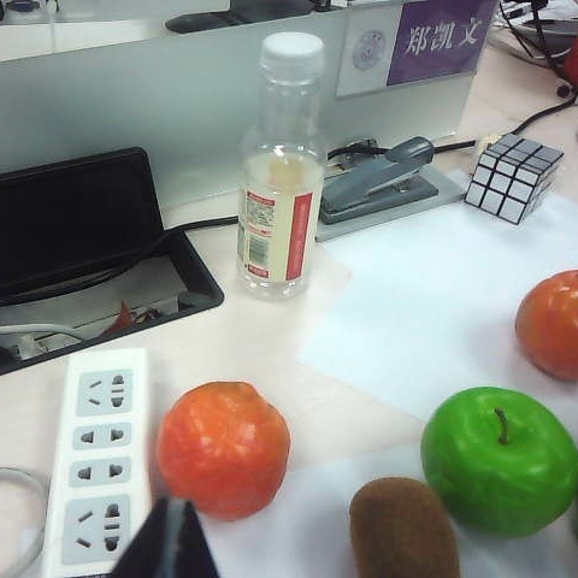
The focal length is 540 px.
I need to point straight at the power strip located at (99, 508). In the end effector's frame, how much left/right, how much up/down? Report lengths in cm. 6.2 to the left and 16.7 down
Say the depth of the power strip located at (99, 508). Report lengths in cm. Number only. 29.6
